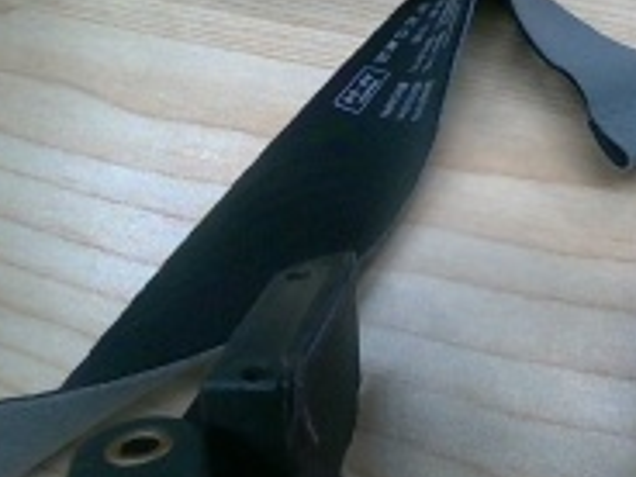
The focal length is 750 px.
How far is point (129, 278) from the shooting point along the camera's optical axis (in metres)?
0.127

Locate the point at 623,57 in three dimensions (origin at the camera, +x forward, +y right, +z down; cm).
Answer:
(13.1, 5.5, -3.3)

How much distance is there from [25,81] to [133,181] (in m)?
0.035

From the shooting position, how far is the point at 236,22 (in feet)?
0.518

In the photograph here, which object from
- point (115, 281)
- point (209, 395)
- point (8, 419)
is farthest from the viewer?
point (115, 281)

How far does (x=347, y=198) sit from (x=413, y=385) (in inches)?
1.33

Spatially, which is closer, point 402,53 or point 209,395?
point 209,395

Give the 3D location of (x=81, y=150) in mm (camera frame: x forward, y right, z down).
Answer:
(144, -41, -15)

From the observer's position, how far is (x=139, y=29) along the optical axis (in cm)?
16.0

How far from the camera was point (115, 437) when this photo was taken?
6.9 cm

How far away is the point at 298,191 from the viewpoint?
0.127 meters

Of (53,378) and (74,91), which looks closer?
(53,378)

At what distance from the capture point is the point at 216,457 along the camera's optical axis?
6.9 centimetres

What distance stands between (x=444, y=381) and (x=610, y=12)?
87 millimetres

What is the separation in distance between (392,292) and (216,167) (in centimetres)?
4.1

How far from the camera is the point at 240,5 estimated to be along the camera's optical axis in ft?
0.526

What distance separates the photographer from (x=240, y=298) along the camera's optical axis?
10.2 cm

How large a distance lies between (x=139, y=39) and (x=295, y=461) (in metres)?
0.112

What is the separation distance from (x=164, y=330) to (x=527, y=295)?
0.175 feet

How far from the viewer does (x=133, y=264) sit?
12.8cm

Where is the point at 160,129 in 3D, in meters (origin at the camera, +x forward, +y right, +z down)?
(0.144, -0.027, -0.019)

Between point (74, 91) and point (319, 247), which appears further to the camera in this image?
point (74, 91)

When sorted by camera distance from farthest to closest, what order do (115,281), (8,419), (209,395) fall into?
(115,281) → (8,419) → (209,395)
